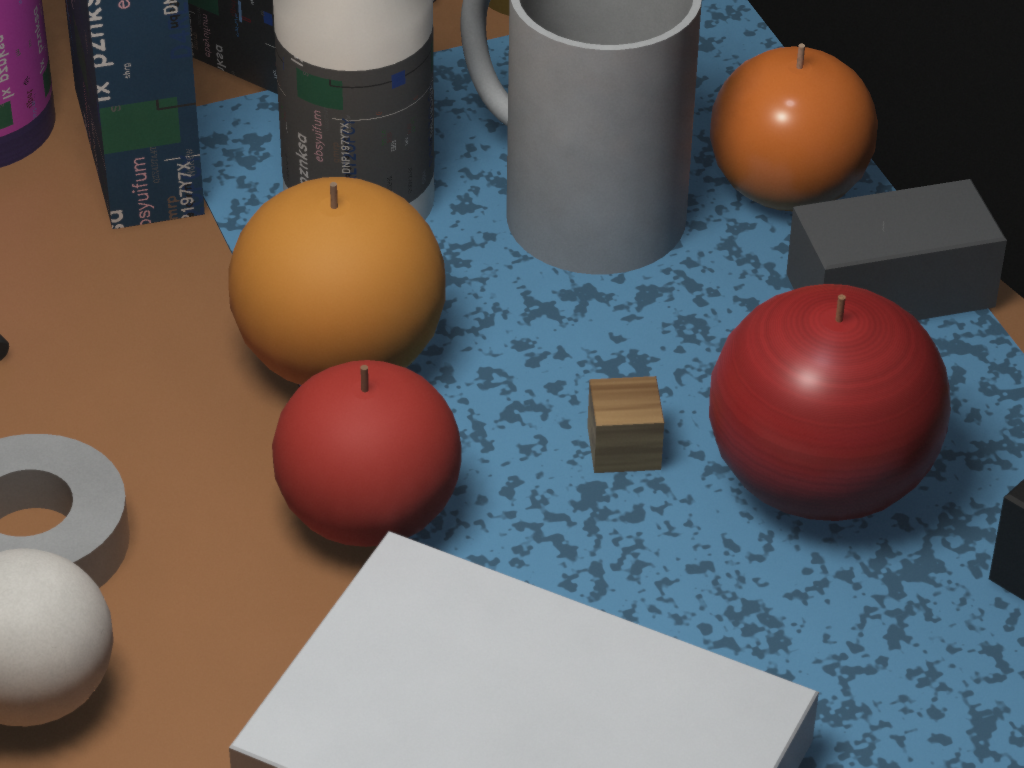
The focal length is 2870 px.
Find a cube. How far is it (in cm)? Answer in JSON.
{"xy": [625, 424], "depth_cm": 99.8}
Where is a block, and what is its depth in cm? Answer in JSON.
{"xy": [903, 247], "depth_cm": 105.2}
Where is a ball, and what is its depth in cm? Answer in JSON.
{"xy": [49, 637], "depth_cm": 89.2}
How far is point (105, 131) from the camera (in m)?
1.076
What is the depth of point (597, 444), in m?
1.003
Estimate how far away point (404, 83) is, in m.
1.057
